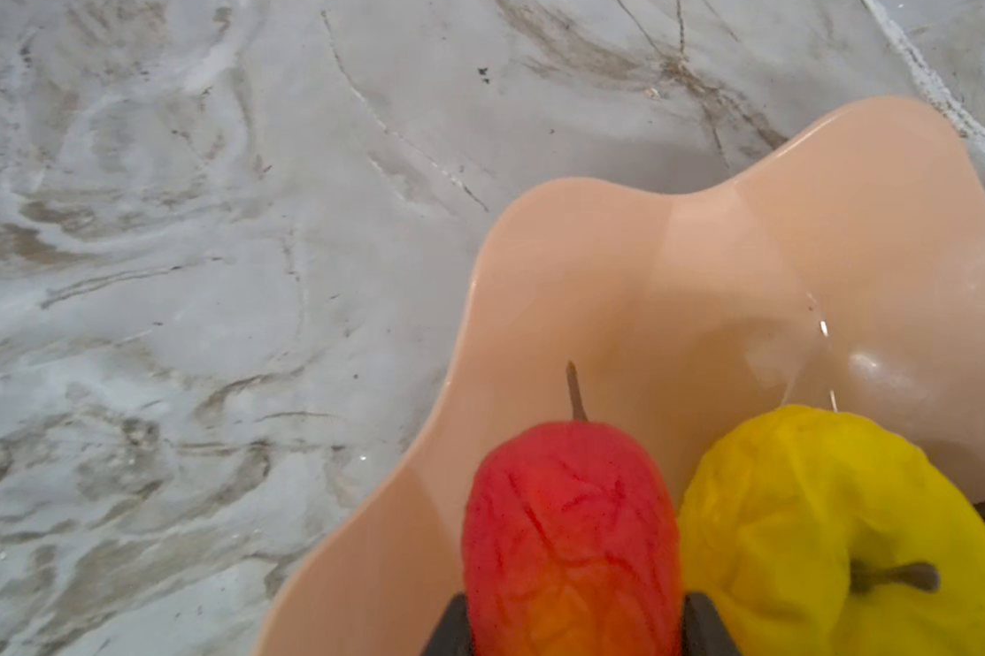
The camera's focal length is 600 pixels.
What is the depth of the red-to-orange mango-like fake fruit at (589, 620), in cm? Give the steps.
True size ≈ 2.9 cm
Opposite edges: (470, 620), (679, 620)
Size in the image = 679 - 470 = 209 px
Distance from the camera = focal length * true size / size in the image = 600 * 2.9 / 209 = 8.3 cm
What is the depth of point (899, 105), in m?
0.15
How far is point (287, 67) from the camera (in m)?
0.22
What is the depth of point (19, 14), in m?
0.22
